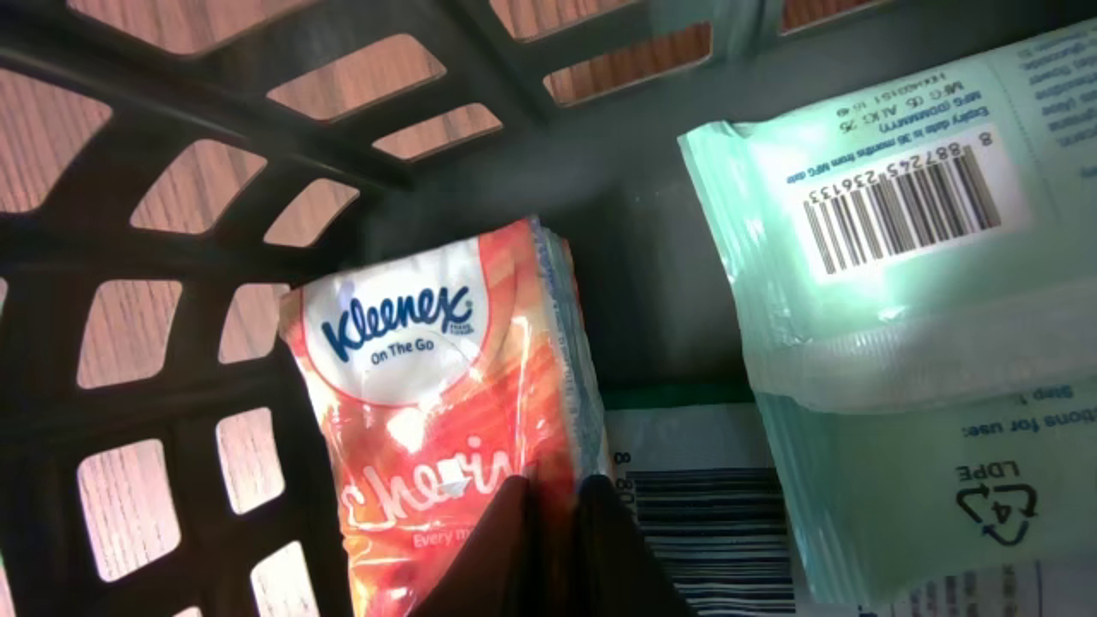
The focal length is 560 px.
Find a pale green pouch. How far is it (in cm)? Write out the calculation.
Pixel: (900, 199)
Edge pixels: (889, 84), (1019, 561)
Size in the image = √((1019 - 889)² + (561 - 84)²) = 494 px
Physical size ≈ 7.3 cm
Depth = focal length · physical size / size in the image = 560 · 7.3 / 494 = 8.3 cm
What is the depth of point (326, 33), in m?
0.06
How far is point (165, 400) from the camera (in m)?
0.09
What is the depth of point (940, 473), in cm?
8.1
